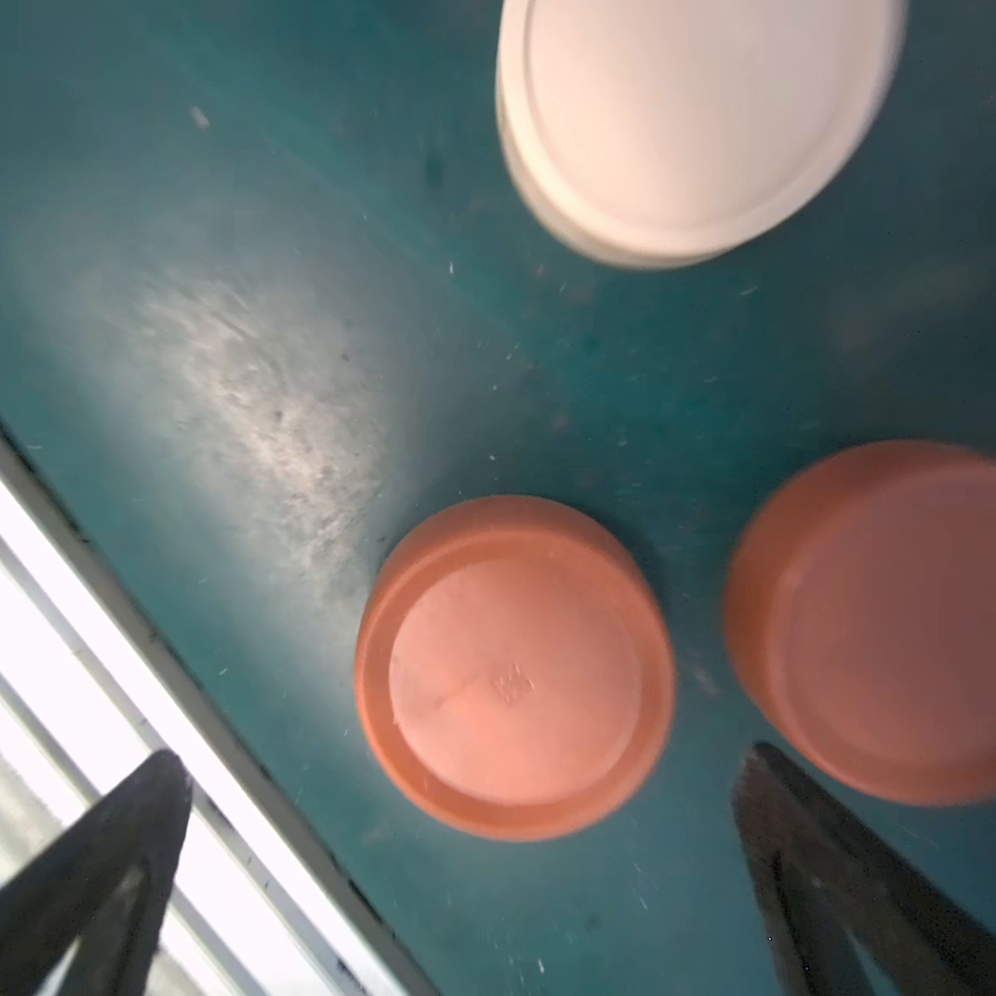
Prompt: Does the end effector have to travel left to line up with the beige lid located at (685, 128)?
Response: no

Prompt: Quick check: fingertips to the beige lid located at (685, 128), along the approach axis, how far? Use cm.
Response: Something like 7.2 centimetres.

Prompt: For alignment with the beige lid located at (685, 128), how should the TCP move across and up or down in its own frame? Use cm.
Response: It's 4.9 centimetres right and 9.5 centimetres up in the gripper's frame.

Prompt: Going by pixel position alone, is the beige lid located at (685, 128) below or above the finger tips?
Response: The beige lid located at (685, 128) appears above the finger tips in the frame.

